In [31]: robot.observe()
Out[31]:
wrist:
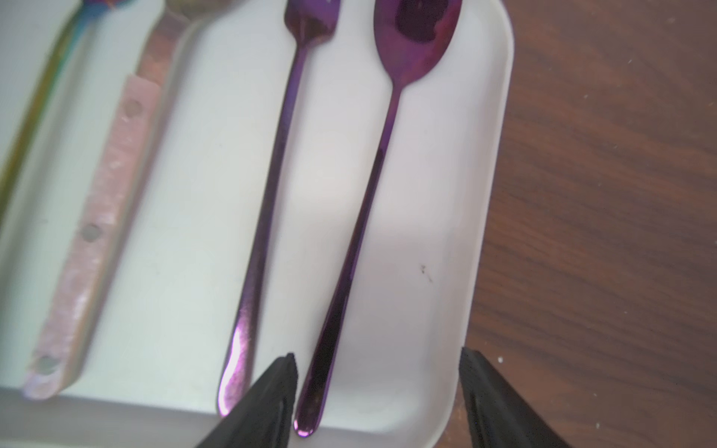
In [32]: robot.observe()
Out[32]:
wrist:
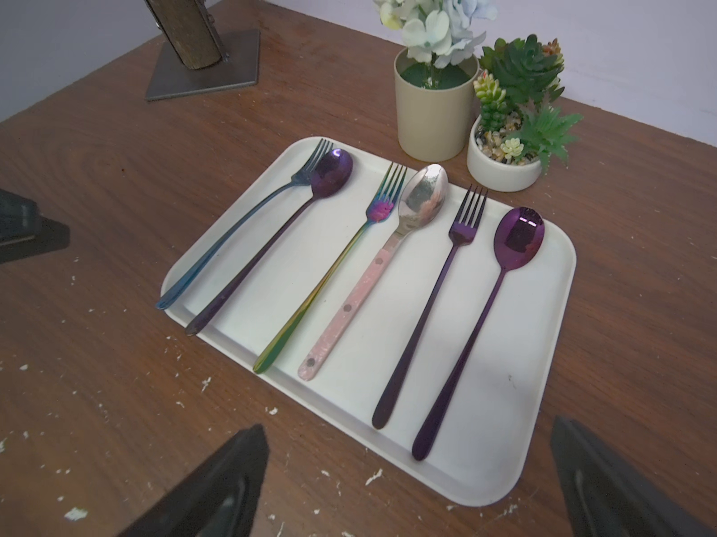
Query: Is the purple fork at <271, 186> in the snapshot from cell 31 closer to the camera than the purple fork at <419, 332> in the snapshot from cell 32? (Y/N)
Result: Y.
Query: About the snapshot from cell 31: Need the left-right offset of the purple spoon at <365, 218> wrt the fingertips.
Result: Left 3 mm.
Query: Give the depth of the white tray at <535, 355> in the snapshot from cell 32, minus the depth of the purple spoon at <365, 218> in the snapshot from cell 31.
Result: 114 mm.
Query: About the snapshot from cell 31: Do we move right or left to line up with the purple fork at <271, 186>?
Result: Left.
